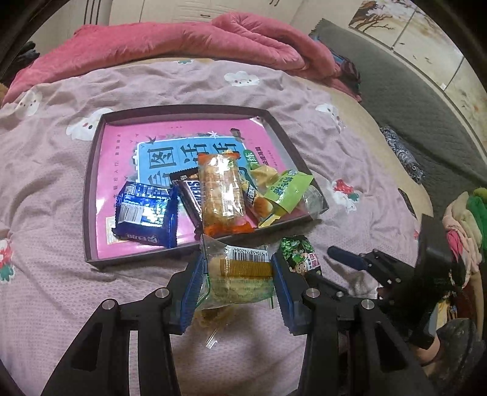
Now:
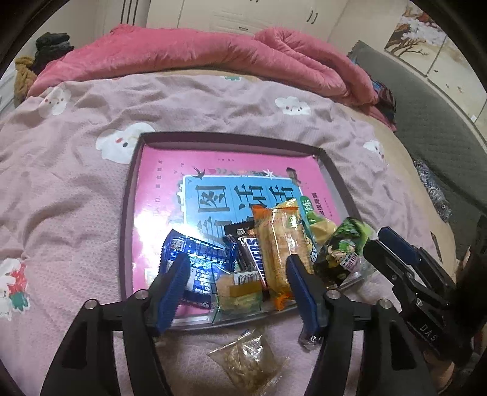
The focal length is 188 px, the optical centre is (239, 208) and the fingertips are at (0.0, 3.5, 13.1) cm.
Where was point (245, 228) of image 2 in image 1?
[187, 174]
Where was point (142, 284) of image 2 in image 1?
[104, 229]
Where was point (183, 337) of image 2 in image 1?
[136, 270]
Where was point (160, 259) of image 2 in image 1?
[116, 206]
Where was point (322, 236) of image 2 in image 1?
[262, 179]
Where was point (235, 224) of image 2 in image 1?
[178, 172]
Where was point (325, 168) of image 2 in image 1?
[270, 126]
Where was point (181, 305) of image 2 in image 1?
[133, 243]
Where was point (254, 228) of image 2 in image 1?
[196, 174]
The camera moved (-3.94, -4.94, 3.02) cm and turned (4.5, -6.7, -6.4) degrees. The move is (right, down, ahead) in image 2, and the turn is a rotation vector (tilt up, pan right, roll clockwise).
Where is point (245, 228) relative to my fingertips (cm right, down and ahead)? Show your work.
Match in image 1: (187, 174)
Lens distortion: small
Corrected for the turn = (187, 174) rotated by (-4.5, 6.7, 6.4) degrees = (214, 186)
Parallax in y = 186 − 228 = -42 px
Pixels from centre = 186 − 208 = -22 px
Depth = (focal length × move down − pixels from centre × move ahead) ÷ parallax = (188 × (-4.94) − (-22) × 3.02) ÷ (-42) = (-928.72 − (-66.44)) ÷ (-42) = -862.28 ÷ (-42) = 20.5 cm
Right of the camera = (x − centre x) × depth ÷ focal length = (245 − 239) × 20.5 ÷ 188 = 0.7 cm
Down from the camera = (y − centre y) × depth ÷ focal length = (228 − 208) × 20.5 ÷ 188 = 2.2 cm
From the fingertips = (right, down, depth) − fingertips = (0.7, 2.2, 20.5) − (0.0, 3.5, 13.1) = (0.7, -1.3, 7.4) cm
Between the fingers? no
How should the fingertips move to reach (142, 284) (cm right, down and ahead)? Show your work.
Match in image 1: (104, 229)
Lens distortion: too large to triangulate
Depth ≈ 15.0 cm
Right of the camera ≈ -9.1 cm
Down from the camera ≈ 7.1 cm
From the fingertips = (right, down, depth) − fingertips = (-9.1, 7.1, 15.0) − (0.0, 3.5, 13.1) = (-9.1, 3.6, 1.9) cm
Between the fingers? no
